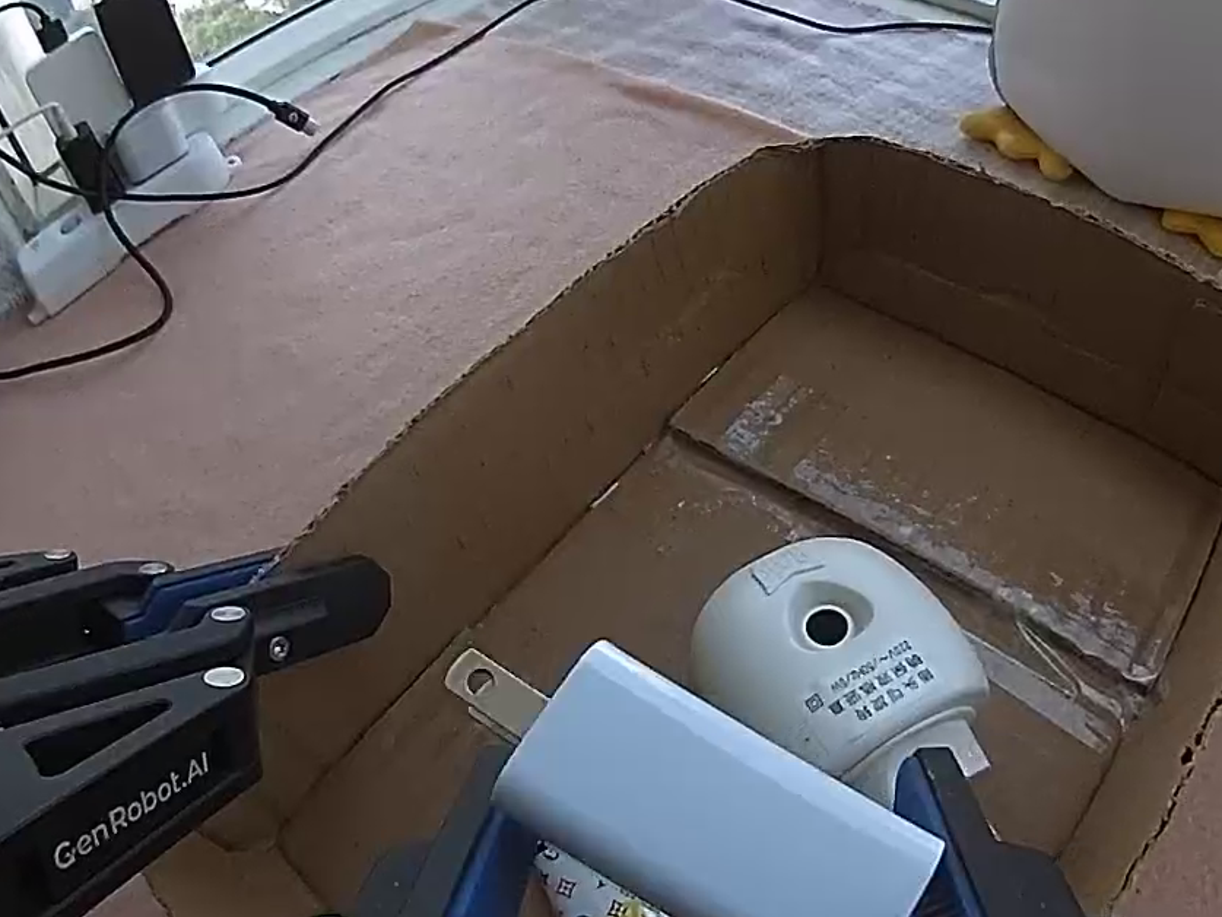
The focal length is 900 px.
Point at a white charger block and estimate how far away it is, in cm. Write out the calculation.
Position in the image: (745, 843)
Opposite edges: (666, 911), (768, 741)
Size in the image = √((768 - 666)² + (911 - 741)²) = 198 px
Physical size ≈ 2.1 cm
Distance from the camera = focal length × physical size / size in the image = 900 × 2.1 / 198 = 9.5 cm
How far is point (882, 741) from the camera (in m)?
0.155
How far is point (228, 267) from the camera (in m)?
0.350
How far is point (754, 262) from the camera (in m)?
0.265
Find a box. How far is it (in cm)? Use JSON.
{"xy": [898, 348], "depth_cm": 27.4}
